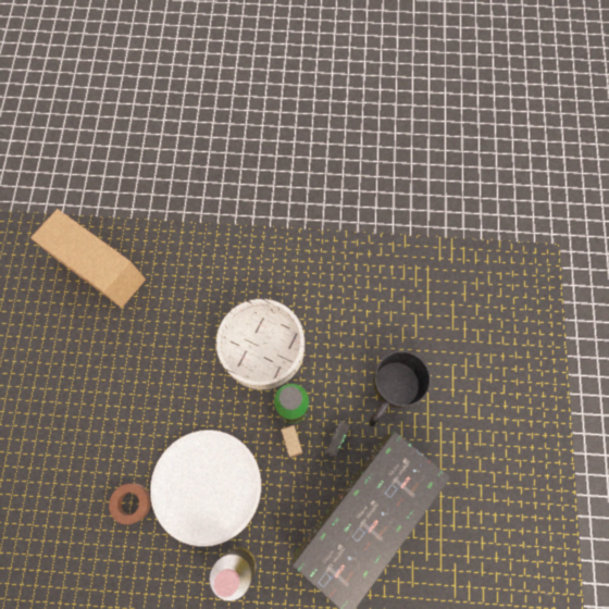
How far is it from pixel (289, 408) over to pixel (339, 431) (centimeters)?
11
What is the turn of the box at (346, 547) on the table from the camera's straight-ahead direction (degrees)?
40
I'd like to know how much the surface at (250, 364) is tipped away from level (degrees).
0
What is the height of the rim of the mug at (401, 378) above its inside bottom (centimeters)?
6
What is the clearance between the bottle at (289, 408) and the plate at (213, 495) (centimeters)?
7
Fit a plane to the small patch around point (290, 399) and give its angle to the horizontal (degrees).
0
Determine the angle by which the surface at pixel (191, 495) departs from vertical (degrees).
90
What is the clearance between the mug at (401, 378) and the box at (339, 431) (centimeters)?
3
